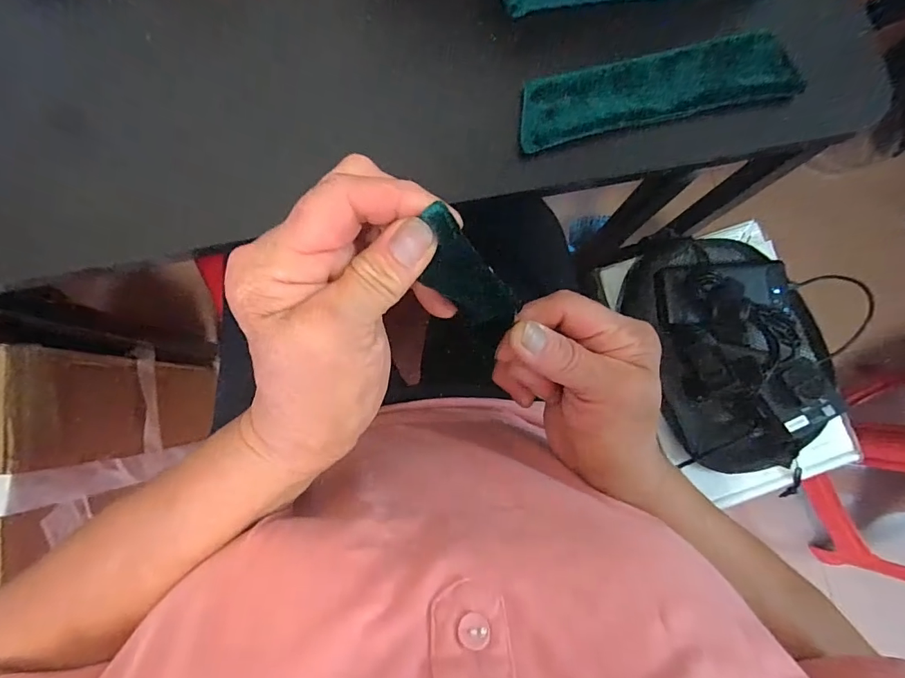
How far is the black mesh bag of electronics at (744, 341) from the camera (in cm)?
51.9
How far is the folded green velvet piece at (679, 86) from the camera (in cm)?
28.3
